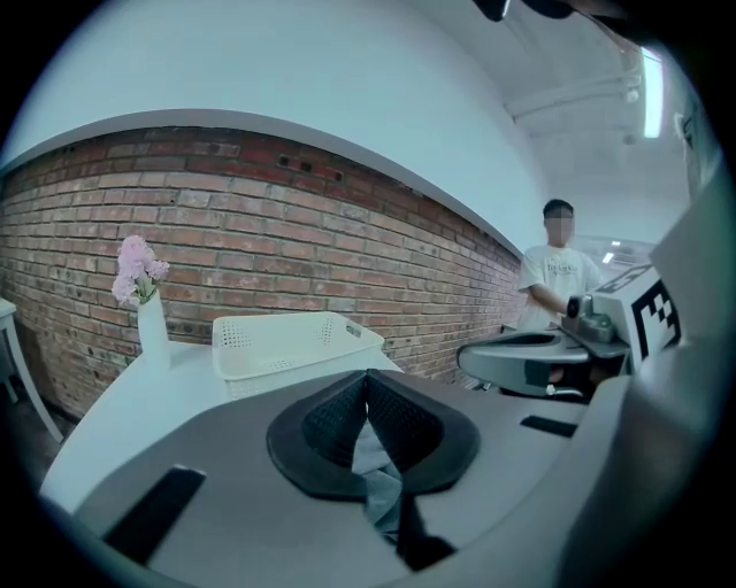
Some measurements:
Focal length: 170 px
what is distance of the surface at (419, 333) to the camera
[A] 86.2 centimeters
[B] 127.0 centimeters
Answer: [A] 86.2 centimeters
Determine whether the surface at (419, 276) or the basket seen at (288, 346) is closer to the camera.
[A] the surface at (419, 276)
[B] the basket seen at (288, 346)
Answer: [B] the basket seen at (288, 346)
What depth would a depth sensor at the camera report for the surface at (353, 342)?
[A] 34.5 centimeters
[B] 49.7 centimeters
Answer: [B] 49.7 centimeters
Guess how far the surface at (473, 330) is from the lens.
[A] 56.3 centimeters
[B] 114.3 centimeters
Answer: [B] 114.3 centimeters
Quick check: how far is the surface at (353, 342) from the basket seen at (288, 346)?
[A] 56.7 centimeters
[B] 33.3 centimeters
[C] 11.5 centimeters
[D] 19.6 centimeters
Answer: [D] 19.6 centimeters
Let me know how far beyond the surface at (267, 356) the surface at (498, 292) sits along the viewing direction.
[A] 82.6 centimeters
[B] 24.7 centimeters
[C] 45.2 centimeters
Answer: [A] 82.6 centimeters
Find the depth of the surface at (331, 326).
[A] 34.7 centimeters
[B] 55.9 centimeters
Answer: [B] 55.9 centimeters
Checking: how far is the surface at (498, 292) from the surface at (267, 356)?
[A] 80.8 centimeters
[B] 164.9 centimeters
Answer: [B] 164.9 centimeters
